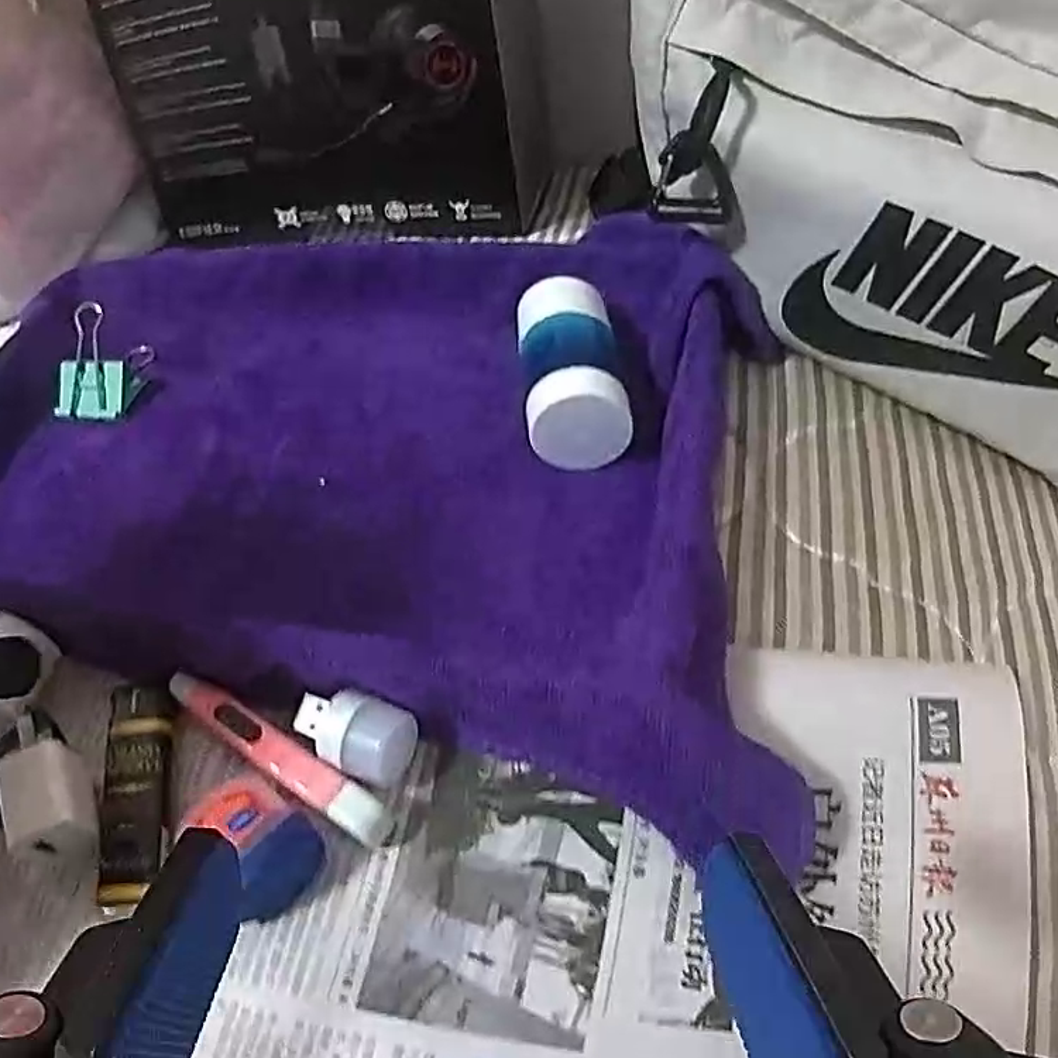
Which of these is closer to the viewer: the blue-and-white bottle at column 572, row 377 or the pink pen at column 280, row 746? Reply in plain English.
Between the blue-and-white bottle at column 572, row 377 and the pink pen at column 280, row 746, the one that comes first in depth is the pink pen.
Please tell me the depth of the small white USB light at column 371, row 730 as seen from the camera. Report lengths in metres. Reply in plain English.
Measured from the camera, the small white USB light at column 371, row 730 is 0.237 m away.
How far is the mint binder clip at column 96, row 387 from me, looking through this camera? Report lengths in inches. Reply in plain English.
Along the camera's viewing axis, the mint binder clip at column 96, row 387 is 14.3 in out.
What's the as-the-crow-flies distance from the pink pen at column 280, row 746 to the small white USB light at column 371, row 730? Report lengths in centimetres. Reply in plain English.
Straight-line distance, the pink pen at column 280, row 746 to the small white USB light at column 371, row 730: 3.0 cm.
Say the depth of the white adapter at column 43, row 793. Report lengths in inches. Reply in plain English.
The depth of the white adapter at column 43, row 793 is 9.2 in.
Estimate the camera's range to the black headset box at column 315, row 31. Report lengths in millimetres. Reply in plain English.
Along the camera's viewing axis, the black headset box at column 315, row 31 is 337 mm out.
